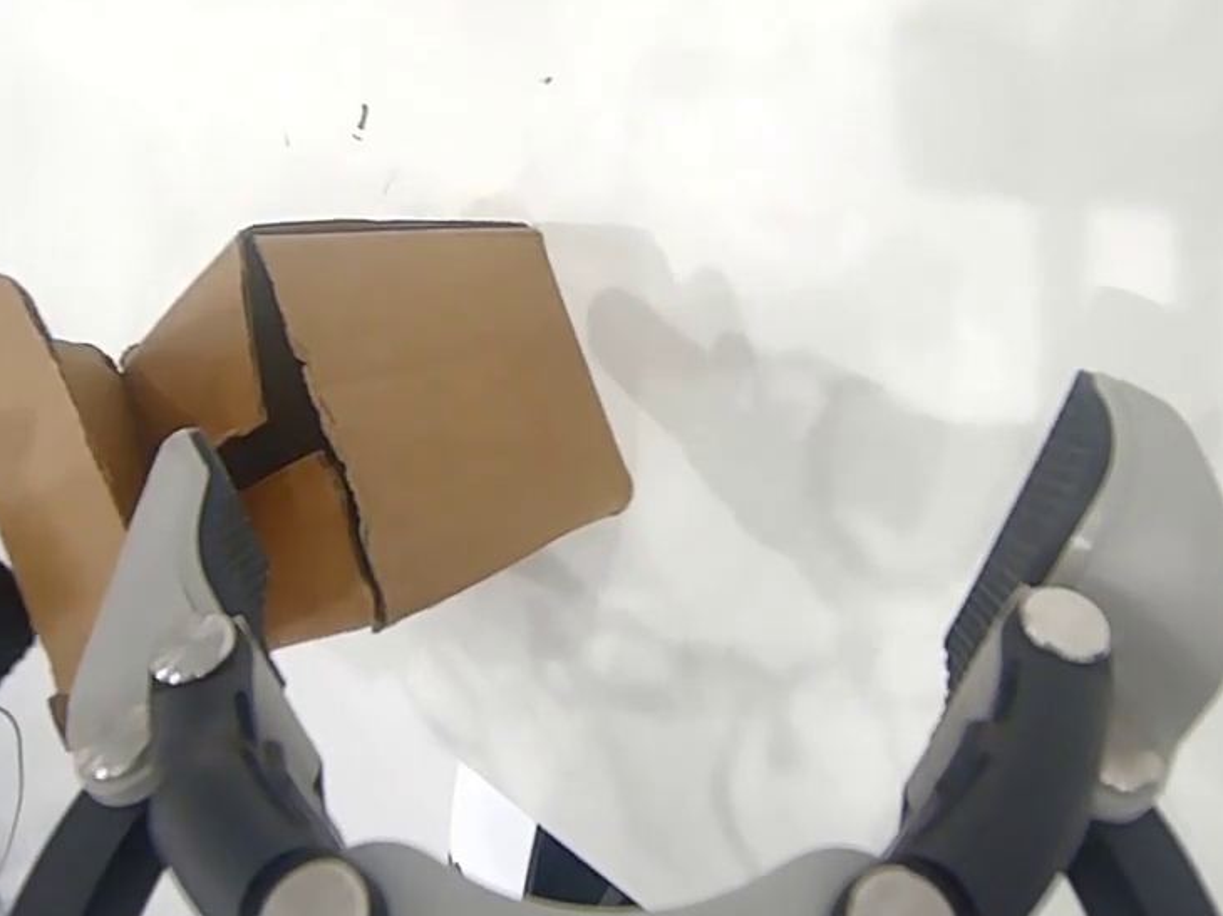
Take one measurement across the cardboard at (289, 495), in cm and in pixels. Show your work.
Physical size ~ 7.7 cm
Opposite edges: (239, 238), (318, 637)
Size in pixels = sqrt((318 - 239)**2 + (637 - 238)**2) = 407 px
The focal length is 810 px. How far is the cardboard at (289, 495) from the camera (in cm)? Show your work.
Depth = focal length * physical size / size in pixels = 810 * 7.7 / 407 = 15.3 cm
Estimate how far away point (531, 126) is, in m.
0.211
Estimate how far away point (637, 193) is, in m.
0.196
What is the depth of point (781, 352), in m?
0.181
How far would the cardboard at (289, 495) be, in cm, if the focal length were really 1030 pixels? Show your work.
Depth = focal length * physical size / size in pixels = 1030 * 7.7 / 407 = 19.5 cm
